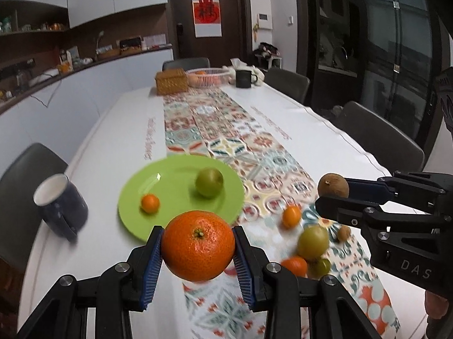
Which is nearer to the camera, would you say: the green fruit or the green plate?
the green fruit
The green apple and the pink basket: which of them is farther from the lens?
the pink basket
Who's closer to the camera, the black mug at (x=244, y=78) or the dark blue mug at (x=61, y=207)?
the dark blue mug
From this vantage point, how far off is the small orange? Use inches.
approximately 12.0in
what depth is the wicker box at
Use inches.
approximately 33.8in
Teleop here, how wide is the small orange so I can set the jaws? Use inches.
approximately 1.3in
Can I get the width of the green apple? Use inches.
approximately 1.8in
